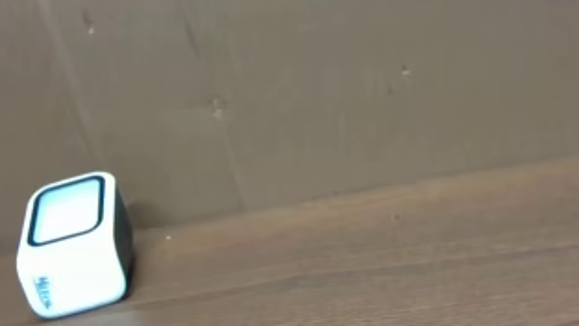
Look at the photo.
* **the surface at 276,160 z distance from camera:** 0.63 meters
* **the surface at 450,200 distance to camera:** 0.56 meters
* **nearest to cam (the surface at 328,84|the surface at 474,300):** The surface at 474,300
* **the surface at 246,171 z-depth:** 0.64 meters
* **the surface at 128,219 depth:** 0.62 meters
